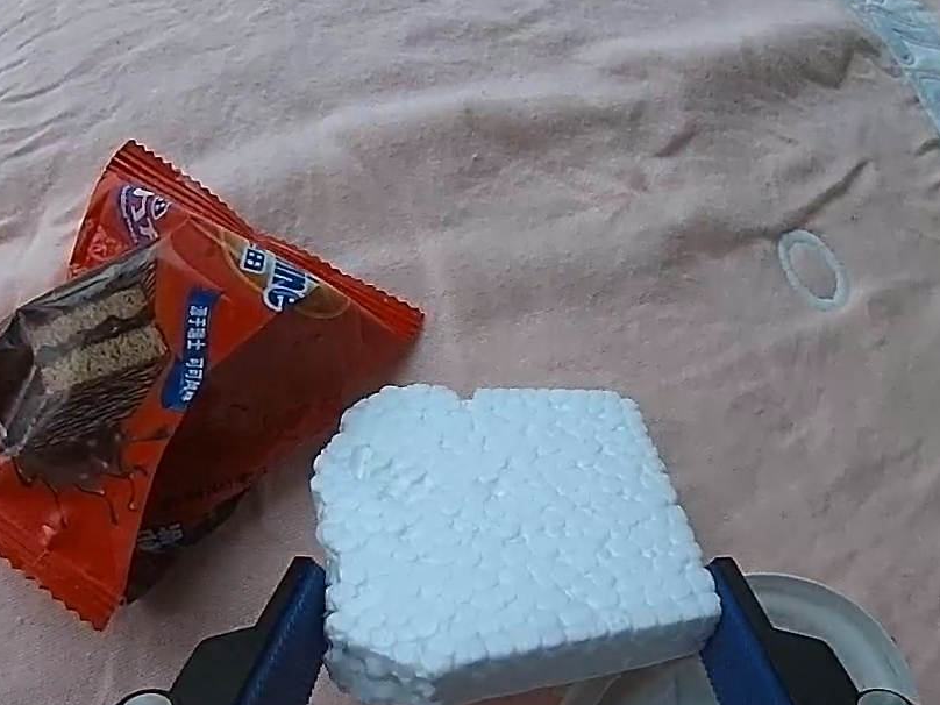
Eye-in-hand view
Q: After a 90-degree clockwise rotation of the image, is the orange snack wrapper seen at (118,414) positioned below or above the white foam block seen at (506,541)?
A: Above
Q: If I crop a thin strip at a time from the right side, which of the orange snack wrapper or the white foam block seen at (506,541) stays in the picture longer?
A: The orange snack wrapper
